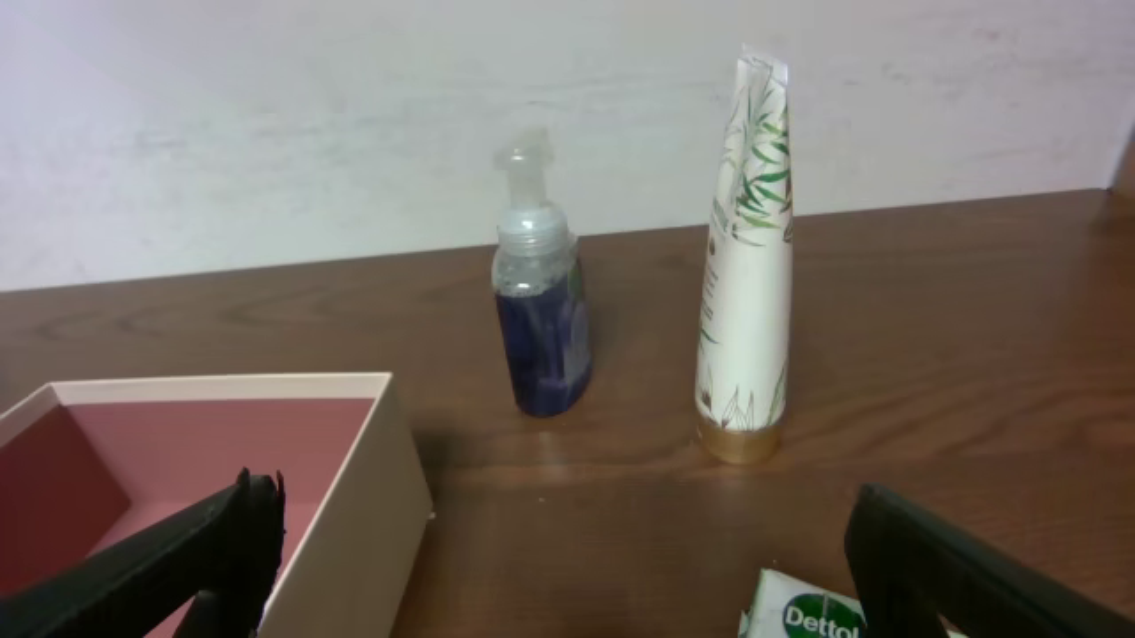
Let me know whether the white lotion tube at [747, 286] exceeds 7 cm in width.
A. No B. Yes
A. No
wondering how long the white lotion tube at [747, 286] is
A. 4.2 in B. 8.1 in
B. 8.1 in
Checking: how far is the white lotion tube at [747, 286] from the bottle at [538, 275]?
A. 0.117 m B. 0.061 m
A. 0.117 m
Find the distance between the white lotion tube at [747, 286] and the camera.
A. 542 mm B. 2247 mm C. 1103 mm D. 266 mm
D. 266 mm
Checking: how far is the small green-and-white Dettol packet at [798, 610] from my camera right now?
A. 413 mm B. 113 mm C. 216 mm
C. 216 mm
